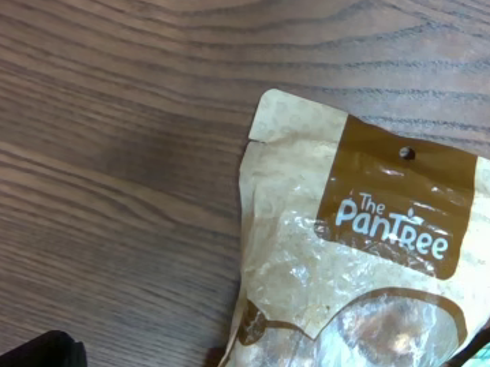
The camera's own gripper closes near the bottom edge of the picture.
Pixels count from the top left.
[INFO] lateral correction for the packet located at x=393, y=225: right
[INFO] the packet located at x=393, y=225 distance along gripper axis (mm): 110
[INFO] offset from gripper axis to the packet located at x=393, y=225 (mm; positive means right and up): (48, -28)
